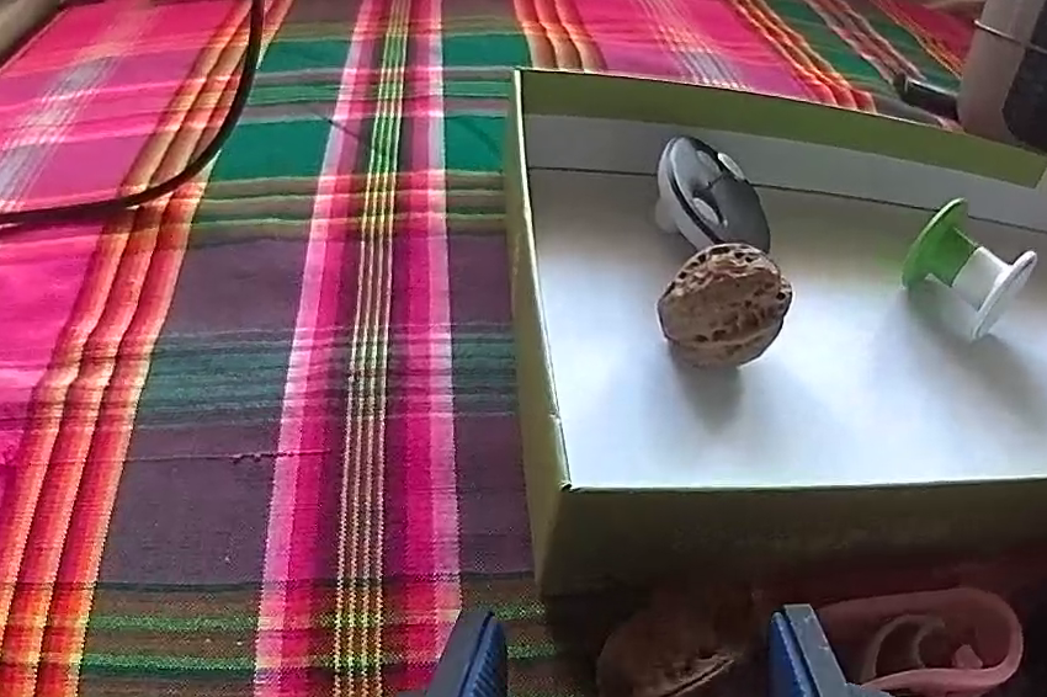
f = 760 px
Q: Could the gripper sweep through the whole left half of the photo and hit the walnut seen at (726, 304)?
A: no
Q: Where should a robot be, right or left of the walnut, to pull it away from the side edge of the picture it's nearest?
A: left
